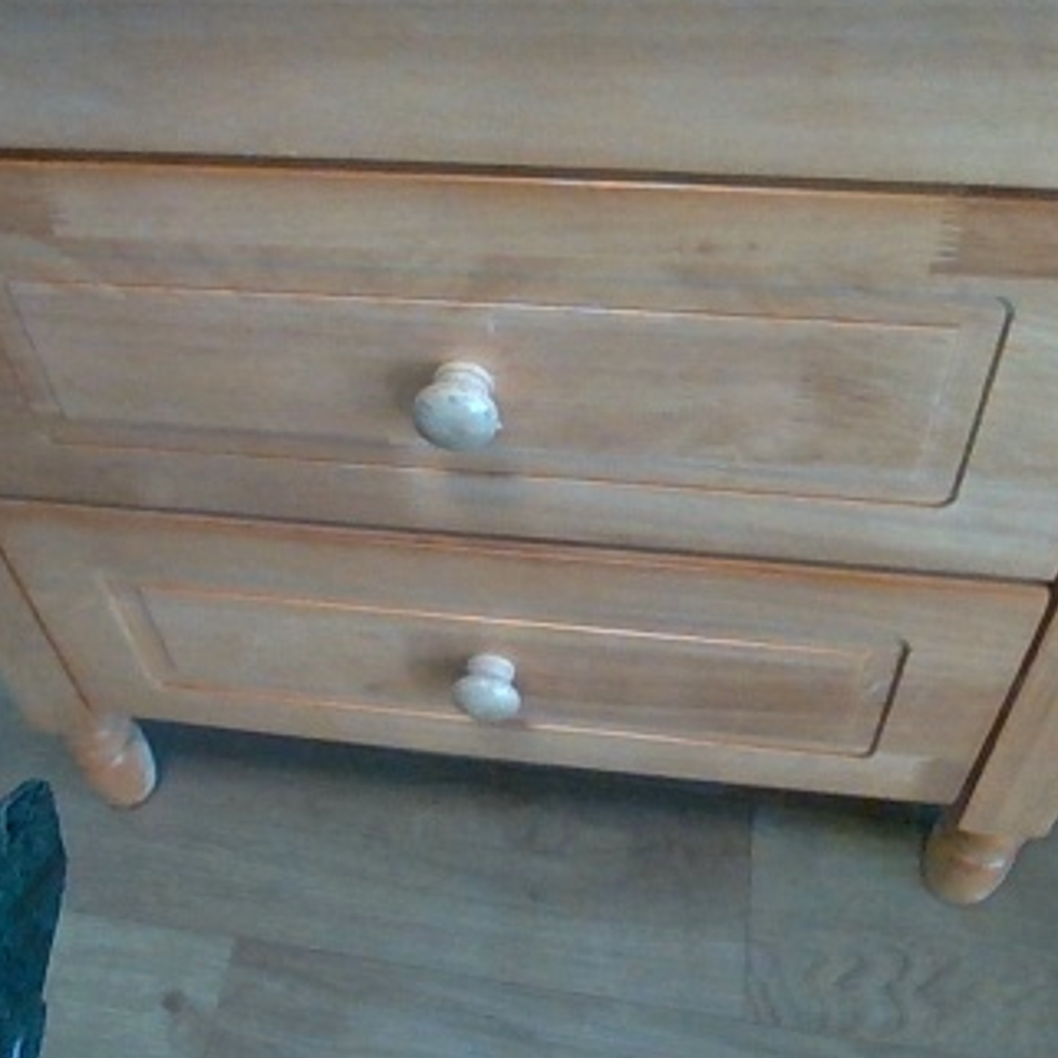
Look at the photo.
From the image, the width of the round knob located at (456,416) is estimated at 23 mm.
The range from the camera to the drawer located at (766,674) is 473 mm.
